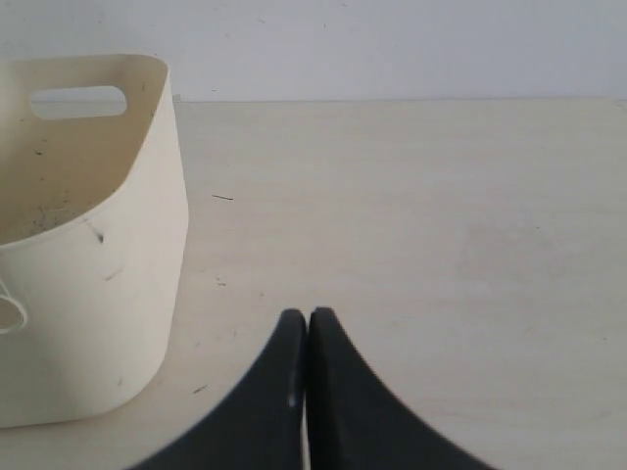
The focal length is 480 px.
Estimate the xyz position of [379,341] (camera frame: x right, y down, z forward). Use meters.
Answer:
(0.046, 0.085, 0.329)

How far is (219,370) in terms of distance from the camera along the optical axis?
31.5cm

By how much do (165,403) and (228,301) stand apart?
0.09m

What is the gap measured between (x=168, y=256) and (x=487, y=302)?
0.23 meters

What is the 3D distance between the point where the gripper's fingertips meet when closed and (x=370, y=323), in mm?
230

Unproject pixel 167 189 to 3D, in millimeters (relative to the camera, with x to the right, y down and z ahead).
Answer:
(-100, -18, 333)

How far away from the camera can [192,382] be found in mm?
309

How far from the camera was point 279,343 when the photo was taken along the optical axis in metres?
0.10

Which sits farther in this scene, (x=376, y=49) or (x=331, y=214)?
(x=376, y=49)

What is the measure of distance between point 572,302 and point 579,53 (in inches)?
15.70

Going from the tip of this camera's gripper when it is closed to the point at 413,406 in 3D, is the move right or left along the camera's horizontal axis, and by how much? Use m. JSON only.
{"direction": "right", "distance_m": 0.061}

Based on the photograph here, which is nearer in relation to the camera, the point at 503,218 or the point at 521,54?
the point at 503,218

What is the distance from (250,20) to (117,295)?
458 mm

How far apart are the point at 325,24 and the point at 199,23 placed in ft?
0.53

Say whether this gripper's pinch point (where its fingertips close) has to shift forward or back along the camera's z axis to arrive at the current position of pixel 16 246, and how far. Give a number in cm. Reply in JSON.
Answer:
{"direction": "forward", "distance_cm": 7.3}

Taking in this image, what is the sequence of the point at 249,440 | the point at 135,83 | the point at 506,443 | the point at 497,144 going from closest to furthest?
the point at 249,440, the point at 506,443, the point at 135,83, the point at 497,144

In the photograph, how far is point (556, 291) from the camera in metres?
0.36

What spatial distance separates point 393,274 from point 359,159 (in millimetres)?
186

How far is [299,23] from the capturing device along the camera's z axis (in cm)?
60.7

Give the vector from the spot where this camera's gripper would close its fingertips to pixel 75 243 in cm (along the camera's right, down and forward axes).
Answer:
(-10.2, -2.0, 9.2)

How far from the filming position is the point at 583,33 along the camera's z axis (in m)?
0.59

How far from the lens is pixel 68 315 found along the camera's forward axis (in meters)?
0.23

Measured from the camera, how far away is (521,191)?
466mm

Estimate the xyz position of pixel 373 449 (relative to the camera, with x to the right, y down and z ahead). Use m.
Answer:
(0.008, 0.031, 0.064)

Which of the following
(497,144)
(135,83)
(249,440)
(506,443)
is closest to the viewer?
(249,440)

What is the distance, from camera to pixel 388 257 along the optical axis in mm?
397

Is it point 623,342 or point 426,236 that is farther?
point 426,236
